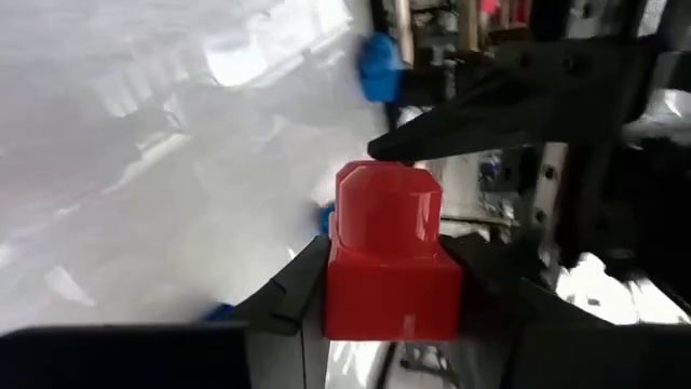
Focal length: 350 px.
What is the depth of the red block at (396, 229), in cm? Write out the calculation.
Actual size ≈ 4.2 cm
Opposite edges: (391, 340), (400, 164)
Size in pixels = √((400 - 391)² + (340 - 164)²) = 176 px
Distance from the camera = focal length × actual size / size in pixels = 350 × 4.2 / 176 = 8.4 cm
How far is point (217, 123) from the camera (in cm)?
21.7
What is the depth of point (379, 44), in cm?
41.6
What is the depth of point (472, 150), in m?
0.119
